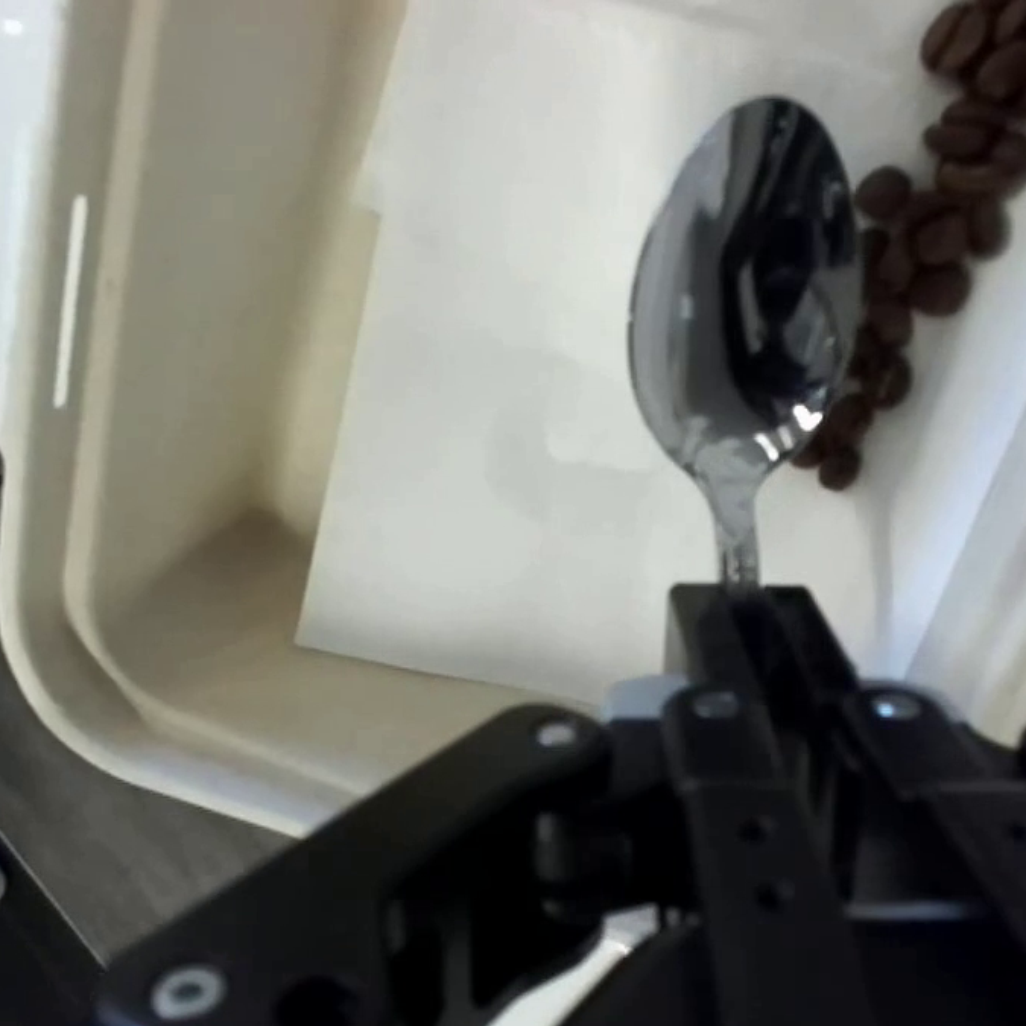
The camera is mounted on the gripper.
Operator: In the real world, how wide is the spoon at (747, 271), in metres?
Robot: It's about 0.032 m across.
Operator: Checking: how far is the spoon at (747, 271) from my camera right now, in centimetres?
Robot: Approximately 15.8 cm.
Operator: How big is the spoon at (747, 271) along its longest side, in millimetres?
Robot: Maybe 55 mm.
